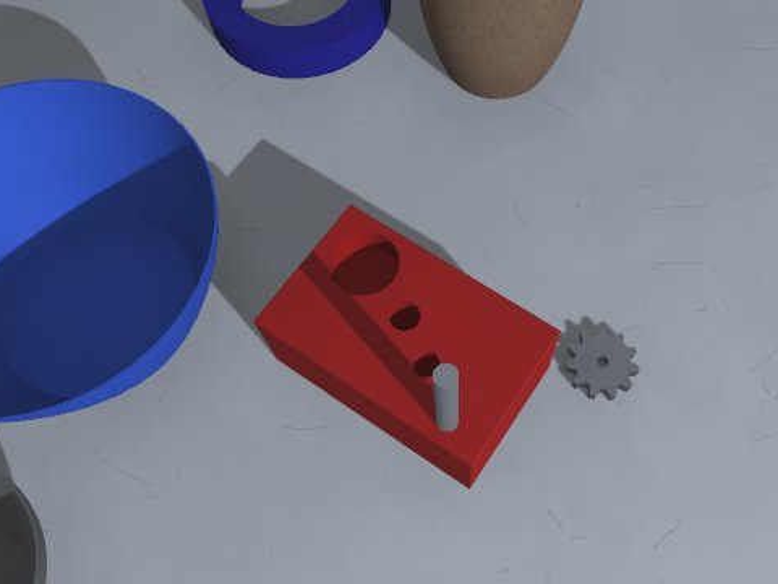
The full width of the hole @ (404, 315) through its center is 1.5 centimeters.
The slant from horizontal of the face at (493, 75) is 78 degrees.
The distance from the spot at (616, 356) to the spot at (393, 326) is 11.9 centimeters.
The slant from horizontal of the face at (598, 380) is 2 degrees.
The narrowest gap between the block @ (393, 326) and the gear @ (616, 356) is 0.8 centimeters.
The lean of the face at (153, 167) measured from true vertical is 23 degrees.
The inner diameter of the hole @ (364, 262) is 3.3 centimeters.
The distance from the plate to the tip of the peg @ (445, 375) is 6.3 centimeters.
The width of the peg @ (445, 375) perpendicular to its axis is 1.0 centimeters.
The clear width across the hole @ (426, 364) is 1.2 centimeters.
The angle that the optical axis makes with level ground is 66 degrees.
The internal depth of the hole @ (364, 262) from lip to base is 1.8 centimeters.
